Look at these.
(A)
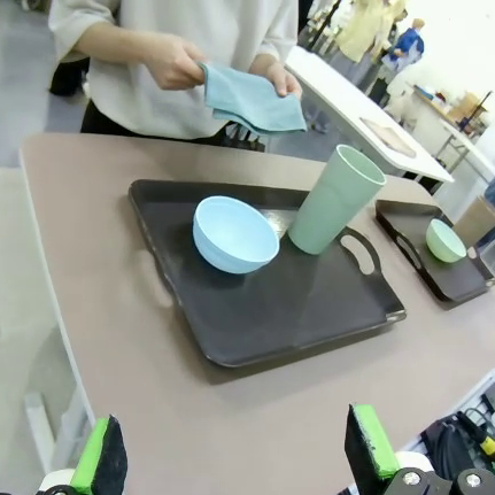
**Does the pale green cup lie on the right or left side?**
Right

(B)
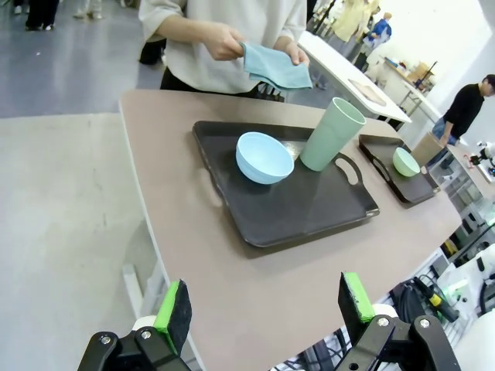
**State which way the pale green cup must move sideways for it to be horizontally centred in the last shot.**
Left

